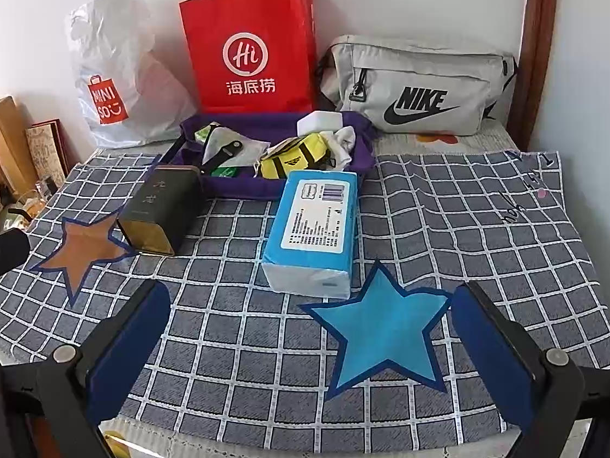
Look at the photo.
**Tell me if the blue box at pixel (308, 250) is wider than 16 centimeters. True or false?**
False

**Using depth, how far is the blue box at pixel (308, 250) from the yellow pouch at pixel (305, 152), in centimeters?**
21.2 centimeters

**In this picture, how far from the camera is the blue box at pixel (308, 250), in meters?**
0.338 meters

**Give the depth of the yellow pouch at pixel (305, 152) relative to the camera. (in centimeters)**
51.5 centimeters

